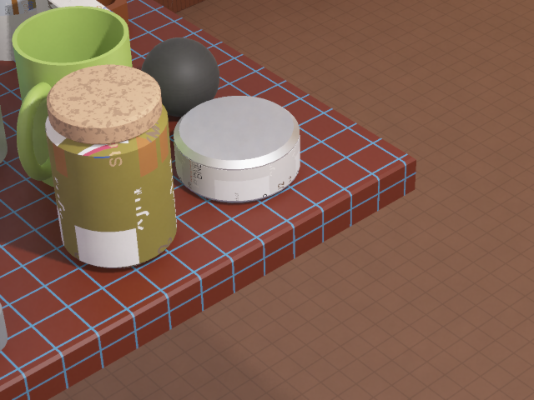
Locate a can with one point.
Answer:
(237, 149)

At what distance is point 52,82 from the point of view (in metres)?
0.86

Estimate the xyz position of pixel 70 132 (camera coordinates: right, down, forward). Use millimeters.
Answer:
(-114, -40, 783)

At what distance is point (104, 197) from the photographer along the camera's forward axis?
0.80m

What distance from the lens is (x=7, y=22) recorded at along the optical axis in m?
1.02

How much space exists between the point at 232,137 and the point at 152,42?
0.20m

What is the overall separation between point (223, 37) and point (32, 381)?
64.70 inches

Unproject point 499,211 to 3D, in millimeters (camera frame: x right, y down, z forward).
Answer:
(339, 16, 1962)

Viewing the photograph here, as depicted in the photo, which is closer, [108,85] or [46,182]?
[108,85]

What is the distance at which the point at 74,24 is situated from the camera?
0.91m

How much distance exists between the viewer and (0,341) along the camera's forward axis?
0.78m

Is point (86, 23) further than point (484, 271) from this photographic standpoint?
No

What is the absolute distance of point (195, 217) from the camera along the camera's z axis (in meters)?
0.88

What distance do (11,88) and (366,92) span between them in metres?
1.26

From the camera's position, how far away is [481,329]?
1764 millimetres

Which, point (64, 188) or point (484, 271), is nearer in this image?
point (64, 188)

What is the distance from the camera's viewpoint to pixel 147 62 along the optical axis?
0.95 metres

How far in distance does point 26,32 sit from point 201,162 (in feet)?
0.48
